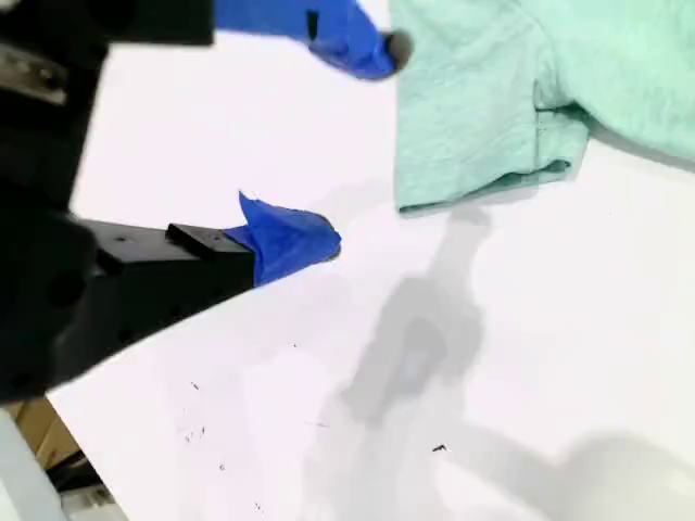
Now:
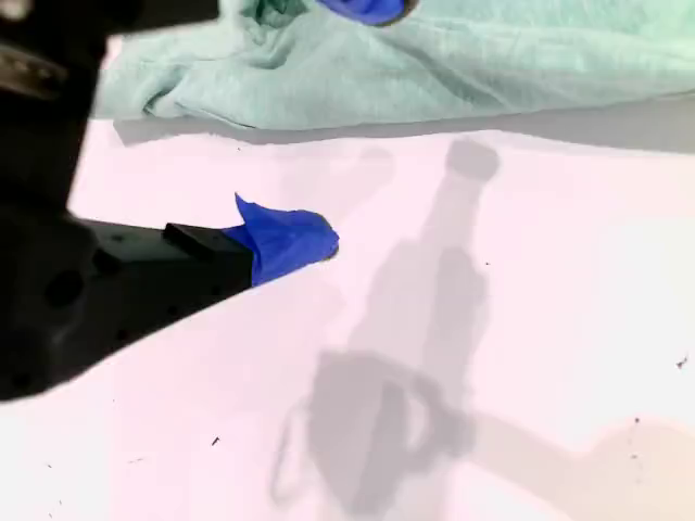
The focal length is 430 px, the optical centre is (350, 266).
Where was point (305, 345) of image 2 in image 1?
[621, 342]
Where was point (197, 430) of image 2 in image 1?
[410, 403]
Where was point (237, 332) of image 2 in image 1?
[503, 297]
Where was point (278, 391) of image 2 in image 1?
[557, 391]
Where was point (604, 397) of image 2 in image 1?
out of view
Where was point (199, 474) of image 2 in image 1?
[404, 456]
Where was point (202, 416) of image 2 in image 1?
[422, 389]
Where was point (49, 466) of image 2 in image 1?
[192, 382]
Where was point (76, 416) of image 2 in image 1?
[233, 338]
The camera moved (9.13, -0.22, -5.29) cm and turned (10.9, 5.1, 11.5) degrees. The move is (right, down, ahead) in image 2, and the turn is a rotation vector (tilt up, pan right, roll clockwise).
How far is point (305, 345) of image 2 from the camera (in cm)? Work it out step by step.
Same point in image 1: (621, 342)
Lens distortion: small
Without the rotation = (621, 342) rotated by (-10.9, -5.1, -11.5) degrees = (597, 371)
Parallax in x = 597 - 305 = 292 px
Pixels from centre = 597 - 350 = 247 px
Depth = (focal length * move right - pixels from centre * move ahead) / parallax = (430 * 9.13 - 247 * (-5.29)) / 292 = (3925.9 - (-1306.63)) / 292 = 5232.53 / 292 = 17.9 cm
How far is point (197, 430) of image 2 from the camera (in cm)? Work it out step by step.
Same point in image 1: (410, 403)
Lens distortion: small
Without the rotation = (410, 403) rotated by (-10.9, -5.1, -11.5) degrees = (411, 485)
Parallax in x = 411 - 197 = 214 px
Pixels from centre = 411 - 350 = 61 px
Depth = (focal length * move right - pixels from centre * move ahead) / parallax = (430 * 9.13 - 61 * (-5.29)) / 214 = (3925.9 - (-322.69)) / 214 = 4248.59 / 214 = 19.9 cm
